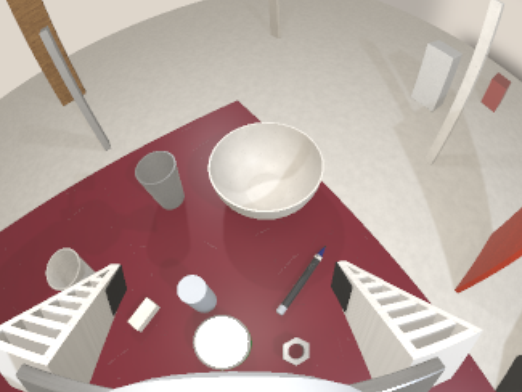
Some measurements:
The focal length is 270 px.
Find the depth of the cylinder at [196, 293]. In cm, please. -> Close to 35.1 centimeters.
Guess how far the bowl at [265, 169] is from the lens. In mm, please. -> About 558 millimeters.
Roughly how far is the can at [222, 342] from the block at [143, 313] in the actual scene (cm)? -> My estimate is 14.1 centimeters.
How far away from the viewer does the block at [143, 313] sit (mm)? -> It's 389 millimeters away.
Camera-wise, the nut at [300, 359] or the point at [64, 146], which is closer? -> Going with the nut at [300, 359].
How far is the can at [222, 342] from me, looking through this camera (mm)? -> I'd say 353 millimeters.
